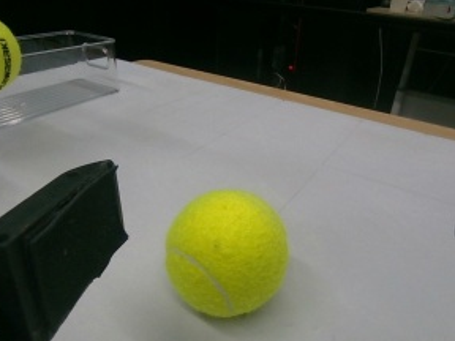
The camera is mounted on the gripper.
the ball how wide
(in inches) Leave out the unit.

2.4

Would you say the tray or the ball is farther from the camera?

tray

